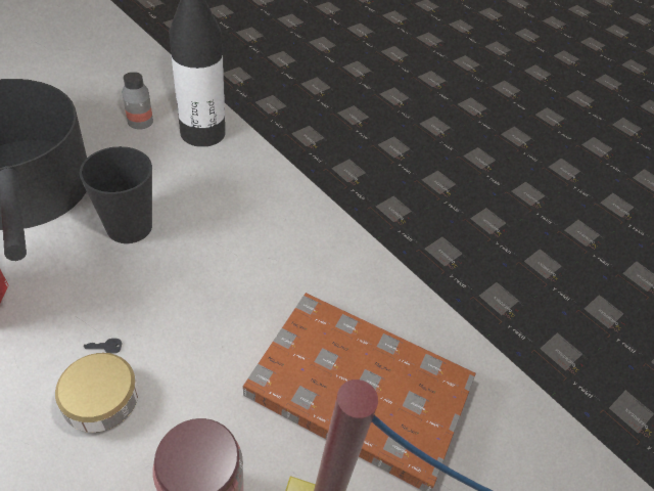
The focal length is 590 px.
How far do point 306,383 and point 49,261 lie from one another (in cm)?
39.5

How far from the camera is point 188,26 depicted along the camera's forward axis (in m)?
0.830

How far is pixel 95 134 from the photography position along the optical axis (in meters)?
0.977

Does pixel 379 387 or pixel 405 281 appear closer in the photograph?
pixel 379 387

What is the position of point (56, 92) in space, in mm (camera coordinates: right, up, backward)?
(-396, 224, -865)

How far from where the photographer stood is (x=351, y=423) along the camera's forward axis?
0.384m

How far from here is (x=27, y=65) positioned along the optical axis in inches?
42.49

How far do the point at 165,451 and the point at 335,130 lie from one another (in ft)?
5.663

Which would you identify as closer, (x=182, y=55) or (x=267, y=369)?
(x=267, y=369)

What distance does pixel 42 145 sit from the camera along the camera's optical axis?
3.088 feet

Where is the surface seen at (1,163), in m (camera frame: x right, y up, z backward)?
(-0.501, 0.127, -0.907)

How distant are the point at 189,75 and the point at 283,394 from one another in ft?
1.620

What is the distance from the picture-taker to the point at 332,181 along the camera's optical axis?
1.958 metres

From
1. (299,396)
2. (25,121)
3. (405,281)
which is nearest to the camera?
(299,396)

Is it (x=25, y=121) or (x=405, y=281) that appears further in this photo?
(x=25, y=121)

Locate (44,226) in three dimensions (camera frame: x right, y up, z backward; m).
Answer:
(-0.403, 0.027, -0.840)

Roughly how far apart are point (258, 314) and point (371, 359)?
164 millimetres

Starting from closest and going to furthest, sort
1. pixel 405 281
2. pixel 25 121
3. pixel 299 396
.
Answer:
pixel 299 396
pixel 405 281
pixel 25 121

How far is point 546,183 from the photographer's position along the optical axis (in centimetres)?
205.9

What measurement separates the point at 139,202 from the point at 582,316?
1.371 m

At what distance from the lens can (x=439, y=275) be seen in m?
1.742

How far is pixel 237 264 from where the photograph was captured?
0.831m

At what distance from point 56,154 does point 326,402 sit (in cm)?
48.3
